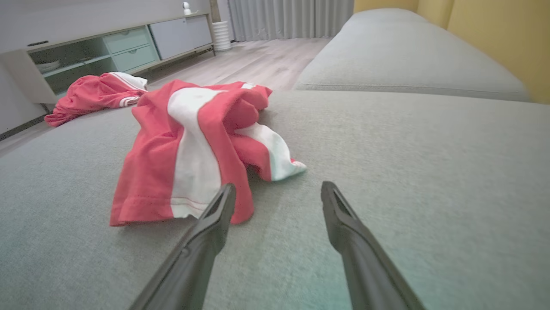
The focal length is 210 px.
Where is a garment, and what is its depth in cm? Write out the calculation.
Location: (201, 139)
Edge pixels: (128, 153), (288, 150)
Apparent size = √((288 - 128)² + (153 - 150)²) = 160 px
Real size ≈ 13.0 cm
Distance from the camera = focal length × real size / apparent size = 210 × 13.0 / 160 = 17.1 cm
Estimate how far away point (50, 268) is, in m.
0.170
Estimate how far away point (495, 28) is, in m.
0.629
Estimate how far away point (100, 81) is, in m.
0.432
